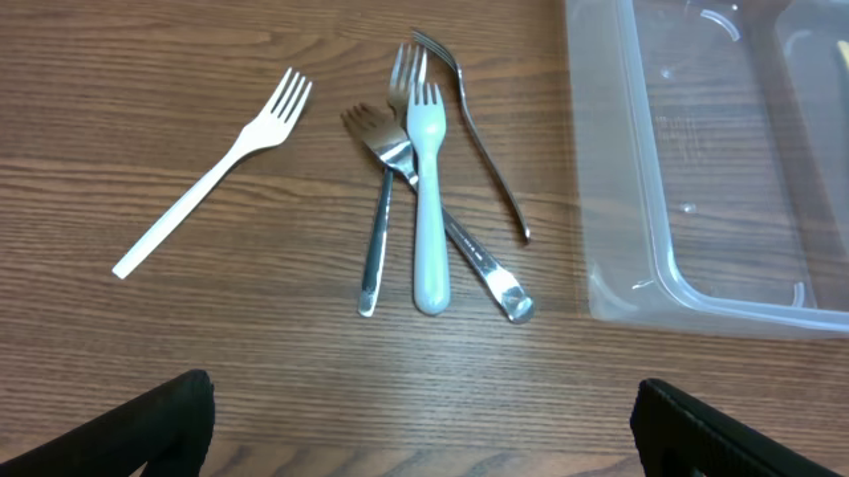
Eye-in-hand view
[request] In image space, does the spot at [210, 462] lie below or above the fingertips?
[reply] Below
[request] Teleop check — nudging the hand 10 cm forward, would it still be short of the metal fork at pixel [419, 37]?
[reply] Yes
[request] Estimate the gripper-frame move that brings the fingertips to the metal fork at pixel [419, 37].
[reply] Left: 0.004 m / up: 0.066 m / forward: 0.299 m
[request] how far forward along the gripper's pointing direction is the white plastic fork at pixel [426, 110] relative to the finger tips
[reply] Approx. 0.224 m
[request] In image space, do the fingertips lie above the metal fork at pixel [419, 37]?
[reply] No
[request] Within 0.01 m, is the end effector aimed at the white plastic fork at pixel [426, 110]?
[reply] No
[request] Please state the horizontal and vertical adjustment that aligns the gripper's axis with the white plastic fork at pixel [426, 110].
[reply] Right: 0.001 m / up: 0.023 m
